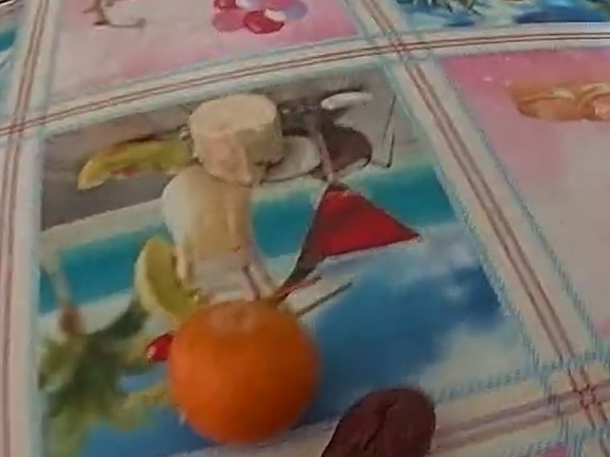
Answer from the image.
1. To crop the dark red date out of this picture while leaving the orange near x=241, y=372 in, which edge, left or right, should the crop come from?
right
2. If I poke the left side of the dark red date, as seen in the image, does it move closer to the orange near x=241, y=372?
no
3. If the items were numbered upward starting from the bottom of the picture, which of the dark red date or the orange near x=241, y=372 gets the larger number?
the orange
